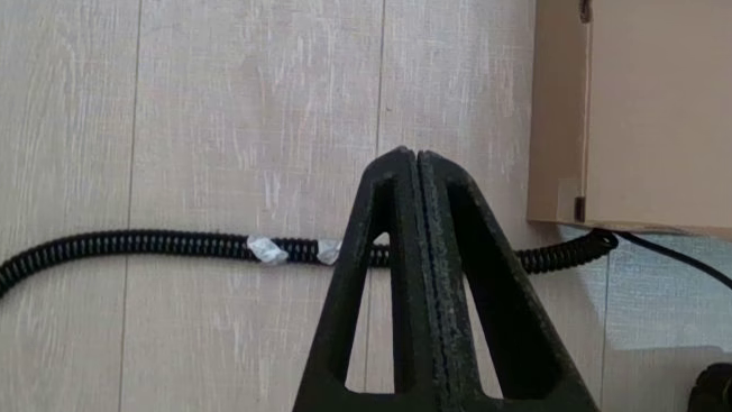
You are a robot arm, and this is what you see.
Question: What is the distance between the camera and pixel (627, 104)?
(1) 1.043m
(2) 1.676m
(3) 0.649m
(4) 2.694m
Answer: 3

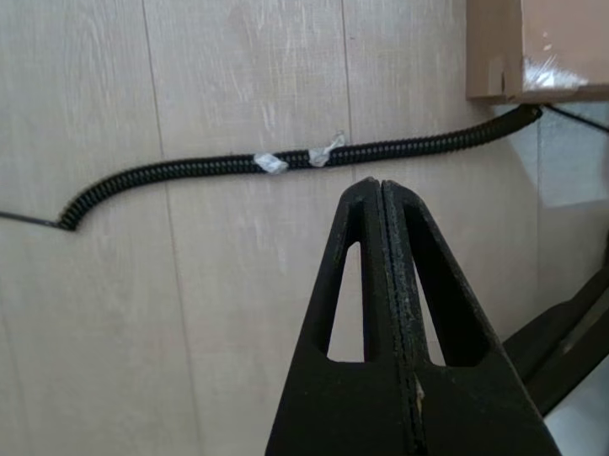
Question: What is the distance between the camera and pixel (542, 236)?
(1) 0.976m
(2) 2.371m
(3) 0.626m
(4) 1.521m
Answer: 3

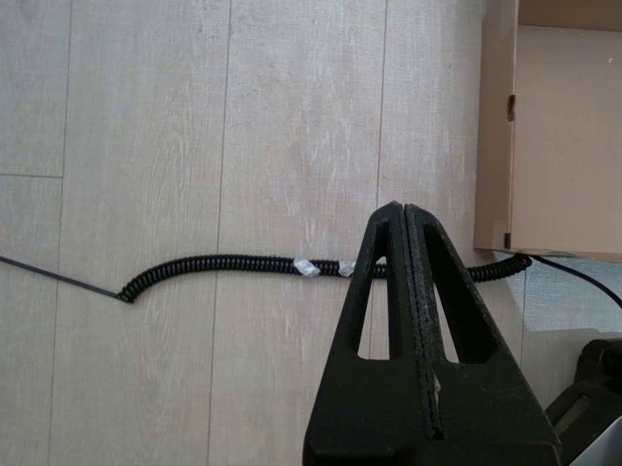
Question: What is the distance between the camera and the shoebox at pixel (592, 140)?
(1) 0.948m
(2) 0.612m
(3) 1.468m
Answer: 2

